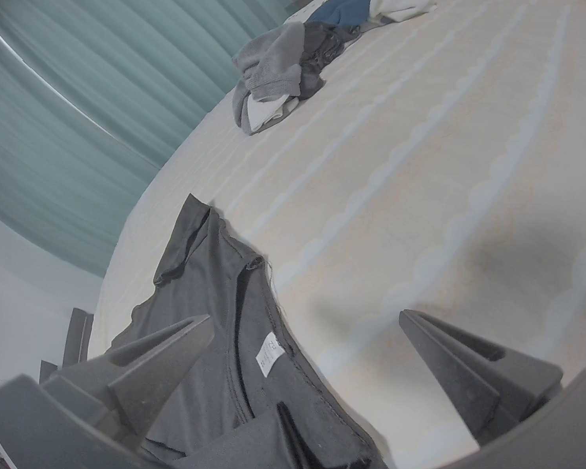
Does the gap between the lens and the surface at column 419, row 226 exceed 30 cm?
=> No.
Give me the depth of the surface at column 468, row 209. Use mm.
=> 103
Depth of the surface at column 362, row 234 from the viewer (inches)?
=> 5.8
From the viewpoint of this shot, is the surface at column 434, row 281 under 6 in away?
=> Yes.
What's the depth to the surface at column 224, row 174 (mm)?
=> 358
